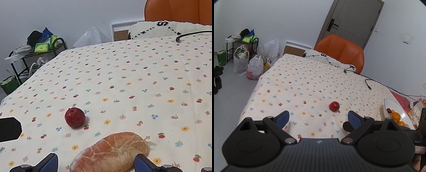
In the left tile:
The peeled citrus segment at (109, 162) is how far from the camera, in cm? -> 15.3 centimeters.
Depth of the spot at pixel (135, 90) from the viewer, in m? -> 0.270 meters.
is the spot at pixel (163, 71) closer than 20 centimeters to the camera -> No.
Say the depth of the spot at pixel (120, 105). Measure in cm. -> 24.7 centimeters.
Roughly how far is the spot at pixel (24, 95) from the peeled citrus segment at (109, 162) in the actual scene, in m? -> 0.257 meters.
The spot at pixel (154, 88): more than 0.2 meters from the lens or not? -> Yes.
